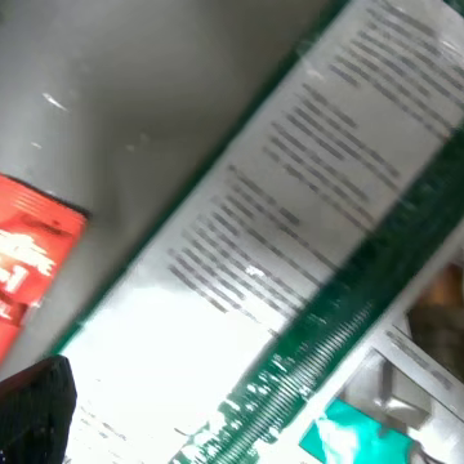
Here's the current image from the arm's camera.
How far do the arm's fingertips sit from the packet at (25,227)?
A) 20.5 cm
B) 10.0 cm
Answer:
B)
